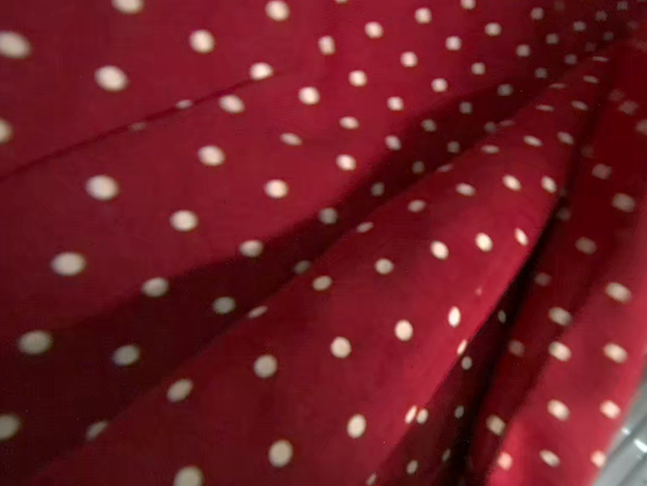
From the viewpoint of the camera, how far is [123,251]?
0.08 meters

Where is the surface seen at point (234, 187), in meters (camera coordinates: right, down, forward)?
(-0.016, -0.010, 0.088)

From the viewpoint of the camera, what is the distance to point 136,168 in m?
0.08

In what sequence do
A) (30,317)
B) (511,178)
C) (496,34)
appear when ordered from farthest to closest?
1. (496,34)
2. (511,178)
3. (30,317)

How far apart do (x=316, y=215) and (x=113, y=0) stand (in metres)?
0.05

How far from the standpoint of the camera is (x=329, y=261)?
0.288 feet

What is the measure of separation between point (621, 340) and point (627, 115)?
5.5 cm

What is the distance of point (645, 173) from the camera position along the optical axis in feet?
0.29

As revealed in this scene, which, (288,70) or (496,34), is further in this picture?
(496,34)

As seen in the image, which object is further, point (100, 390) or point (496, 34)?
point (496, 34)

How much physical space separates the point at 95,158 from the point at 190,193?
1.4 centimetres

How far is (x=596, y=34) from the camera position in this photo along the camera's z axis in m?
0.14

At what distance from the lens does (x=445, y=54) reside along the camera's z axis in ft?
0.37

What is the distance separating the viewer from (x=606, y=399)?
3.36 inches

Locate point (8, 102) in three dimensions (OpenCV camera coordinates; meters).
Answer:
(-0.044, -0.018, 0.074)

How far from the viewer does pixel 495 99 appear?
0.398 ft

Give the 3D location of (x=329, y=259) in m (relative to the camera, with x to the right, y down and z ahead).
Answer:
(0.002, 0.003, 0.088)

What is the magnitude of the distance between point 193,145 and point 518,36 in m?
0.10

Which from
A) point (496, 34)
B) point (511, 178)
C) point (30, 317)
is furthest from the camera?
point (496, 34)

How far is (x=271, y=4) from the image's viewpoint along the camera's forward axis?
0.297 feet

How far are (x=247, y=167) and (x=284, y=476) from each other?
2.12 inches

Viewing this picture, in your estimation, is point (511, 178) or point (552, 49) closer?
point (511, 178)
